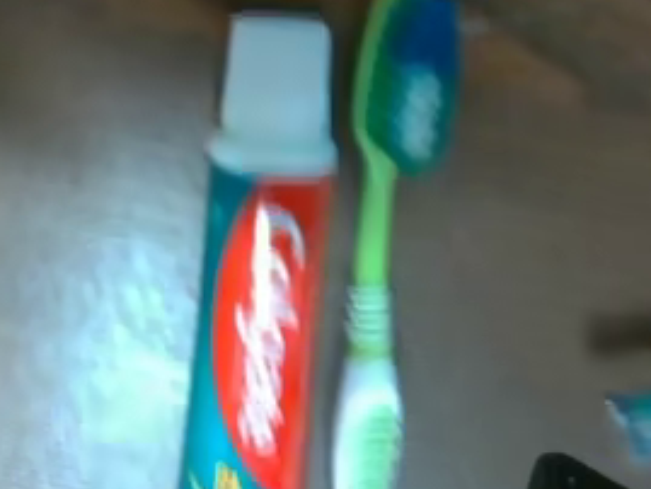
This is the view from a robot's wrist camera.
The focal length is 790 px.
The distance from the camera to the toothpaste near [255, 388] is 0.143 metres.
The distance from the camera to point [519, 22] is 0.144 metres.
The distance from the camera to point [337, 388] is 0.165 metres.
